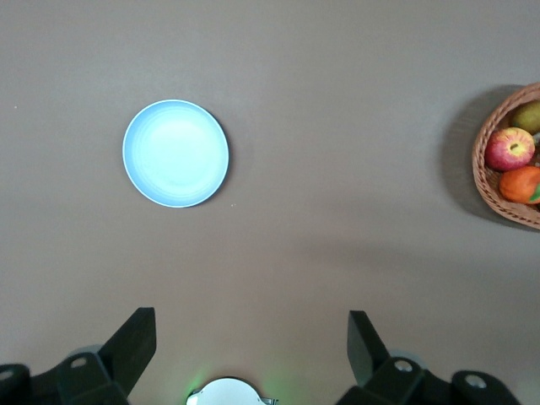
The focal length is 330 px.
what sideways direction should the apple located at (509,149) move in to be centred in the image horizontally? Answer: Left
Is the gripper opening of 0.1 m too narrow to fit around the blue plate located at (175,153)? Answer yes or no. Answer: Yes
To get the blue plate located at (175,153) over to the apple located at (509,149), would it have to go right or left in the image? Answer: Right
